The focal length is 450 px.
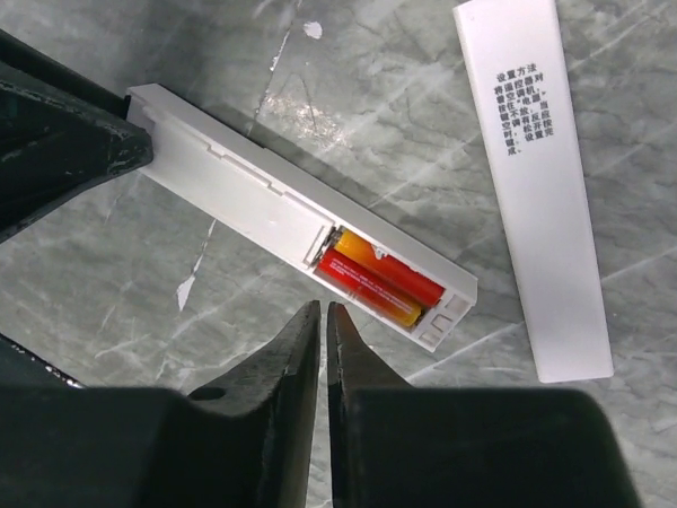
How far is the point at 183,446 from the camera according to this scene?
3.7cm

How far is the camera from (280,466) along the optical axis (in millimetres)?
68

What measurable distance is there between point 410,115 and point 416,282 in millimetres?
60

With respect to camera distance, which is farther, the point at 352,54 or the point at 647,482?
the point at 647,482

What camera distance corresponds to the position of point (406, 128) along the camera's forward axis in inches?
6.42

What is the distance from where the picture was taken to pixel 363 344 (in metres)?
0.103

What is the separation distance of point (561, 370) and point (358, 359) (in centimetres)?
12.9

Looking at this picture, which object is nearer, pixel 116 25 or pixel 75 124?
pixel 75 124

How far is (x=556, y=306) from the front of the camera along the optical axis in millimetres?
175

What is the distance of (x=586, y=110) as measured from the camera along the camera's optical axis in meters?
0.145

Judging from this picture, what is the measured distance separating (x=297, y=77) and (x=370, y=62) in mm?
28

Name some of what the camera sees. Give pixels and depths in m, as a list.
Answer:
- detached white back cover (533, 182): 0.156 m
- slim white remote control (240, 192): 0.164 m

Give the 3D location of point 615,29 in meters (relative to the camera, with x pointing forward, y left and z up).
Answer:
(0.134, -0.084, 0.068)

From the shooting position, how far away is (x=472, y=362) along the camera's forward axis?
198 millimetres

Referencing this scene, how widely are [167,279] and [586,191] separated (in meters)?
0.191

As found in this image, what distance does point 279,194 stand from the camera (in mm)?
160

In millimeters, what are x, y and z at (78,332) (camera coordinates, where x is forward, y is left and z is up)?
(264, 156, -47)

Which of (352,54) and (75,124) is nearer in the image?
(75,124)
